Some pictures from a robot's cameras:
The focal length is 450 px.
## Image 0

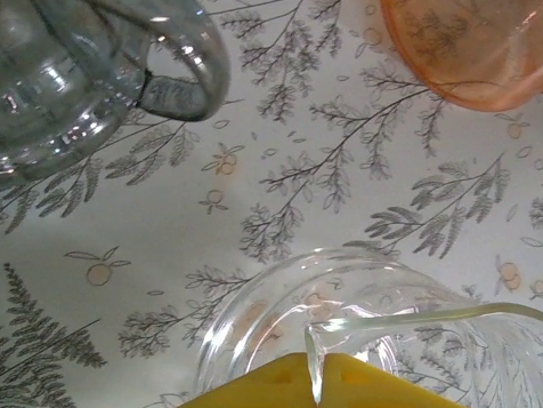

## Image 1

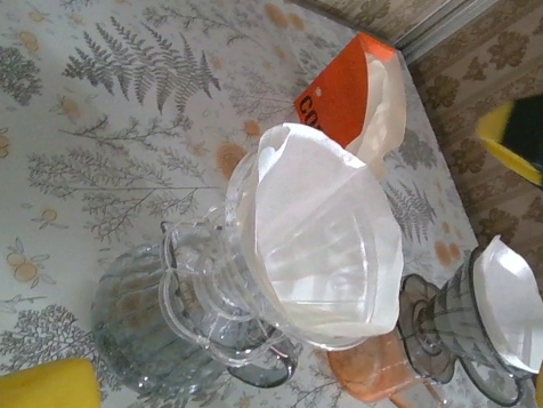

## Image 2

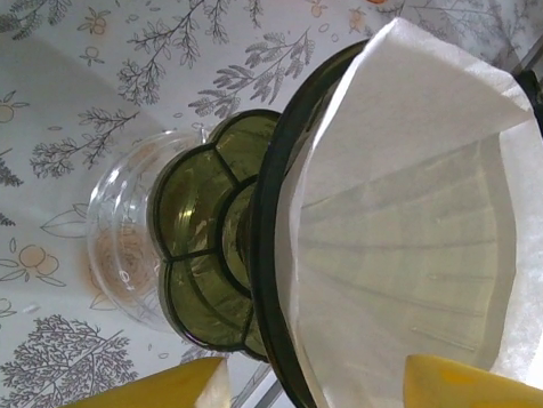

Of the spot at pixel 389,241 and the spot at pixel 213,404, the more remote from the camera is the spot at pixel 389,241.
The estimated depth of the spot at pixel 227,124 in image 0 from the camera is 19 centimeters.
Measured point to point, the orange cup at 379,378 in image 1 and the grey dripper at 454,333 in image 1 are 9 centimeters apart.
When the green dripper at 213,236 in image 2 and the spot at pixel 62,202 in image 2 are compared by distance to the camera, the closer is the green dripper at 213,236 in image 2.
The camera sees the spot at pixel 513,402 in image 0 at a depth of 20 centimeters.
